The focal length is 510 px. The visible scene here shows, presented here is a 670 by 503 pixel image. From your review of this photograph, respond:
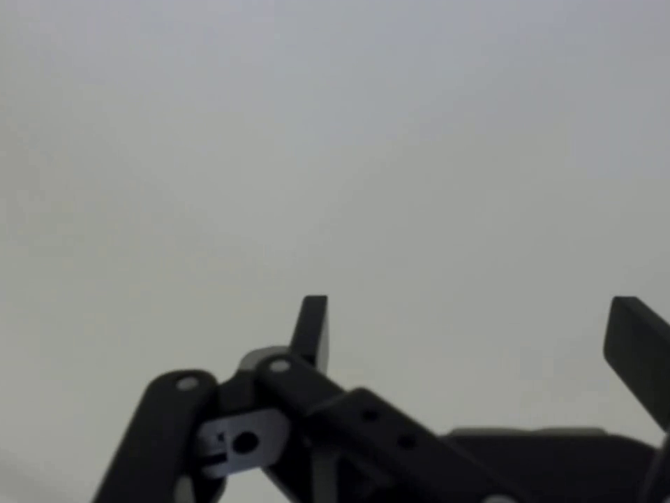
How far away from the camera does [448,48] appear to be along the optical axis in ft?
1.567

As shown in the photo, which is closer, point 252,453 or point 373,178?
point 252,453

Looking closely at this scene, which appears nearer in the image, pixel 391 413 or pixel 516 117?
pixel 391 413

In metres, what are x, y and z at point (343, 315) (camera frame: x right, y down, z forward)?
(0.011, 0.078, 0.626)

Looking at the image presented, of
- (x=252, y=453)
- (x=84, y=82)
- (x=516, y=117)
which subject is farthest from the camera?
(x=84, y=82)

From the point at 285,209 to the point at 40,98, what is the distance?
12.13 inches

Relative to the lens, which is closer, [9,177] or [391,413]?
[391,413]

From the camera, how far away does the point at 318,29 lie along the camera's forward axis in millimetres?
501

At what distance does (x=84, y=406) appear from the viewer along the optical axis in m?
0.829

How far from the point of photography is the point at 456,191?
0.529 meters

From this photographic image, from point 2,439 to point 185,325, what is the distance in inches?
18.89

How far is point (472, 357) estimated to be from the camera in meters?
0.607

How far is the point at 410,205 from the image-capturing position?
1.800ft

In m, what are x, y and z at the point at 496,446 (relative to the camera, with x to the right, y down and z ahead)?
(0.029, 0.035, 0.090)

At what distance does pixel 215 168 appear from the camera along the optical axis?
1.947ft

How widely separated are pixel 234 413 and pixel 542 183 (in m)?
0.465

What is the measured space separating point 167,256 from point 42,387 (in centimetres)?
36.4

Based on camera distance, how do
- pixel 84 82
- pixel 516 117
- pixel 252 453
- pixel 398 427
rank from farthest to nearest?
pixel 84 82
pixel 516 117
pixel 252 453
pixel 398 427

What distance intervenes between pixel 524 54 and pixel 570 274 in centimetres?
23.0

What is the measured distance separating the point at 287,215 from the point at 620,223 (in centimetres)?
35.4

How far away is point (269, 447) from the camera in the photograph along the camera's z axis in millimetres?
117

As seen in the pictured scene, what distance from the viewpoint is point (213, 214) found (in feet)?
2.030

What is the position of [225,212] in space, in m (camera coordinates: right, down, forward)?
(-0.128, -0.046, 0.613)
